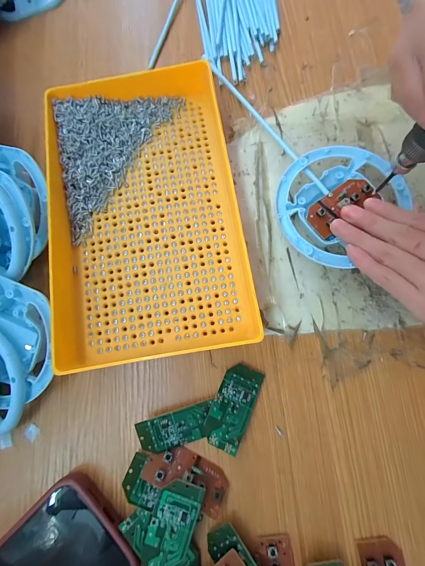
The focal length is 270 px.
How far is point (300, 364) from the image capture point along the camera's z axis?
216 mm

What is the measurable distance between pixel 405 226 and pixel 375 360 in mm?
104

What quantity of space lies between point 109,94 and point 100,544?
40.5 centimetres

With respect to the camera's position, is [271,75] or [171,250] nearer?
[171,250]

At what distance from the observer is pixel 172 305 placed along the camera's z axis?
8.63 inches

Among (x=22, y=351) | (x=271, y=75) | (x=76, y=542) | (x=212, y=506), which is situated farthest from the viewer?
(x=271, y=75)

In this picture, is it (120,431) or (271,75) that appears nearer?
(120,431)

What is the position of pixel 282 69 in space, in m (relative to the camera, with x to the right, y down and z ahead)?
(0.072, -0.218, 0.277)

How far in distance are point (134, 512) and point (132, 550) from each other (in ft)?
0.08

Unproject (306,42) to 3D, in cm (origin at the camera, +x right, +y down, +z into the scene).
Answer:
(9.8, -25.1, 28.3)

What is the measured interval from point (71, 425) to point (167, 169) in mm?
231

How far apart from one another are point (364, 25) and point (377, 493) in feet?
1.41

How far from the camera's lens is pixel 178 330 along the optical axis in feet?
0.70

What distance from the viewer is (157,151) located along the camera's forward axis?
0.823 ft

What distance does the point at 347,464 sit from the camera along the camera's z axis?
0.645ft

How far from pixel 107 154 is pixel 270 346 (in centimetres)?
22.0

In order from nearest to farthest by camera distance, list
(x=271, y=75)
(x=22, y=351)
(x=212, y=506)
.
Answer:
(x=212, y=506)
(x=22, y=351)
(x=271, y=75)

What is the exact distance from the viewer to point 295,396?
0.692 ft

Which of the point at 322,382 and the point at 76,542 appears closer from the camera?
the point at 322,382

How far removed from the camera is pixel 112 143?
0.803 feet

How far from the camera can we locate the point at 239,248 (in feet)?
0.75

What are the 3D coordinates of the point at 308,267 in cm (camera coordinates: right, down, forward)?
(8.2, -1.3, 23.1)

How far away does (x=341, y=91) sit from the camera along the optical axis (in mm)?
267
